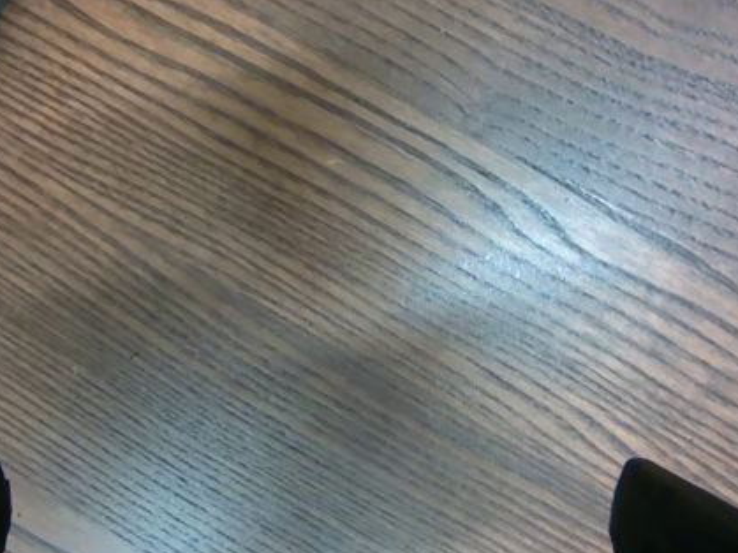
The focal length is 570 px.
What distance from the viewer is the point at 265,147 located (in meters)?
0.17

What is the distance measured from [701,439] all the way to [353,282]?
111 mm

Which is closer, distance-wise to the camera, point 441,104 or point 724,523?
point 724,523

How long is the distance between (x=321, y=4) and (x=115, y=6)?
2.39 inches

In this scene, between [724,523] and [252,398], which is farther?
[252,398]

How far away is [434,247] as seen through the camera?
16.9 centimetres

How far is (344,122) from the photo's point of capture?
0.544 feet

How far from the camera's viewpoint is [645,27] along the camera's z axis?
6.52 inches

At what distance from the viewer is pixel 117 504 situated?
0.573 feet

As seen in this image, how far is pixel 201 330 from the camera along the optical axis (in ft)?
0.56

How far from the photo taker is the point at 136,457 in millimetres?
173

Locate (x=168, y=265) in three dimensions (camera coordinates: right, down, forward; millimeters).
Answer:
(-61, -3, 168)

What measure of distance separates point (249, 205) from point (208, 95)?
34mm

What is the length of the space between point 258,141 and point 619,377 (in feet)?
0.41

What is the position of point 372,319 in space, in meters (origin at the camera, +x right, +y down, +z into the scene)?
(0.001, 0.013, 0.171)

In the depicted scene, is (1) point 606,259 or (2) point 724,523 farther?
(1) point 606,259

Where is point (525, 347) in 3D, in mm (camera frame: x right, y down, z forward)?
(45, 21, 173)

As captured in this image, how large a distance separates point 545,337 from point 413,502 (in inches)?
2.51

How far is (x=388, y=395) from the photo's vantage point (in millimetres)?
173

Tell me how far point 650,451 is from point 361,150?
122mm

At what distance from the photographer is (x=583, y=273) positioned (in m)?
0.17
